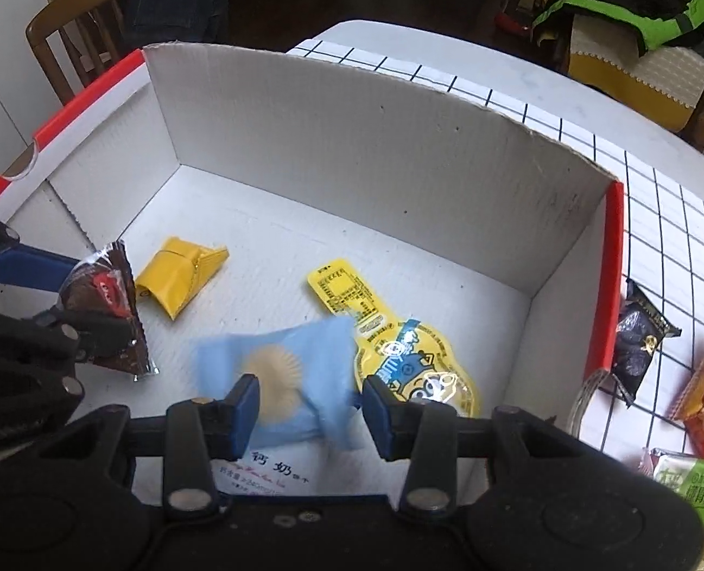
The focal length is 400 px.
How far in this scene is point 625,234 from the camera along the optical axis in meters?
0.271

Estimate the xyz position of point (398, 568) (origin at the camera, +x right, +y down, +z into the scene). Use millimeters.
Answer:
(7, 37, 44)

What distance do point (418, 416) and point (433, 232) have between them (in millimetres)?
150

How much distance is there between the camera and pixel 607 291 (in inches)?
4.79

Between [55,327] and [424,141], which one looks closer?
[55,327]

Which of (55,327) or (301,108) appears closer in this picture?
(55,327)

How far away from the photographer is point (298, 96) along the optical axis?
195 millimetres

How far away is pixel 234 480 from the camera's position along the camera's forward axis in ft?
0.541

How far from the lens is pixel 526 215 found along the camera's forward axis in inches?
7.43

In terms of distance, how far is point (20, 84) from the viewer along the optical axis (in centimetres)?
108.6

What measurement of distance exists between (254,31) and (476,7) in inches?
57.62

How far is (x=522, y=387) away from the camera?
177mm

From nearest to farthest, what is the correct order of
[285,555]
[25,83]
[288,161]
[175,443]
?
1. [285,555]
2. [175,443]
3. [288,161]
4. [25,83]

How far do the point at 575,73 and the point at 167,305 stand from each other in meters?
1.910

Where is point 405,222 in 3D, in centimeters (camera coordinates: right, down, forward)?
(3.2, -3.7, 23.7)

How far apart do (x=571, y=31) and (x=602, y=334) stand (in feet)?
5.954

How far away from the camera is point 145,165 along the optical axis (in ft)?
0.803

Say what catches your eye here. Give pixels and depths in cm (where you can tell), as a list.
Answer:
- brown snack packet [108,311]: 14.8 cm
- small yellow packet [181,273]: 21.1 cm
- gridded tablecloth [672,224]
- white cardboard box [374,165]: 21.2 cm
- dark packet [640,338]: 19.6 cm
- wooden chair [82,4]: 60.8 cm
